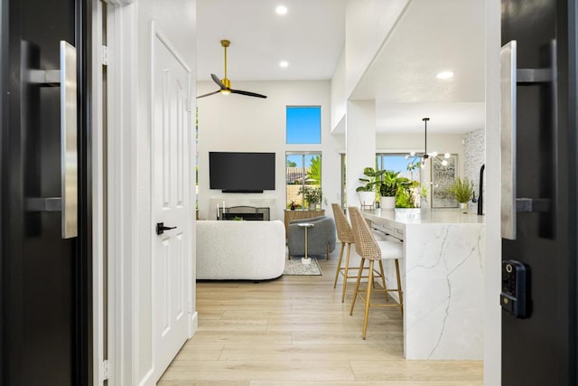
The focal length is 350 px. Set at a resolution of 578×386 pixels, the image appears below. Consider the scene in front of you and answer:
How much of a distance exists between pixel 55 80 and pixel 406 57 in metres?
2.97

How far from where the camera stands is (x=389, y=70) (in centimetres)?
338

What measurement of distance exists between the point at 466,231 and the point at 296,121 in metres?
6.25

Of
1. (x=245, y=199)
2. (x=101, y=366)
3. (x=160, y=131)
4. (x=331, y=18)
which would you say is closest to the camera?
(x=101, y=366)

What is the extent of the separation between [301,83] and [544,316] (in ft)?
26.3

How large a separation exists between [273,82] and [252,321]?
6279 millimetres

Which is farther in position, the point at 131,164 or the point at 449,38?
the point at 449,38

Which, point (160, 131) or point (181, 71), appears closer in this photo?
point (160, 131)

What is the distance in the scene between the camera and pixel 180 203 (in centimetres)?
247

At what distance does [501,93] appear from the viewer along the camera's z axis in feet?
1.90

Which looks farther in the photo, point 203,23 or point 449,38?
point 203,23

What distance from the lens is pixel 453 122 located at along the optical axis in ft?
27.2

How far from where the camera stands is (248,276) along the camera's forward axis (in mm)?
4230

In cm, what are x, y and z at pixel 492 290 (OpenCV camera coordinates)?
(61, 29, 105)

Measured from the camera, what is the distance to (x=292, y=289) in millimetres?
3980

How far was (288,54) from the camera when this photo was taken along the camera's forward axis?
260 inches

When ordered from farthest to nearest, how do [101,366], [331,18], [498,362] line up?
[331,18] → [101,366] → [498,362]

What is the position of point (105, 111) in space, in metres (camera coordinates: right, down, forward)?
(-0.89, -0.39, 1.69)

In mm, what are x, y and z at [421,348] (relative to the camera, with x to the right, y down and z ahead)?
(886, 1040, 2342)

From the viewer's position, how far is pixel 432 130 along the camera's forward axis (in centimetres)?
938

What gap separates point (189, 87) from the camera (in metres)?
2.70

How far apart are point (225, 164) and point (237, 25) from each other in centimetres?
328

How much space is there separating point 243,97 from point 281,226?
4677mm
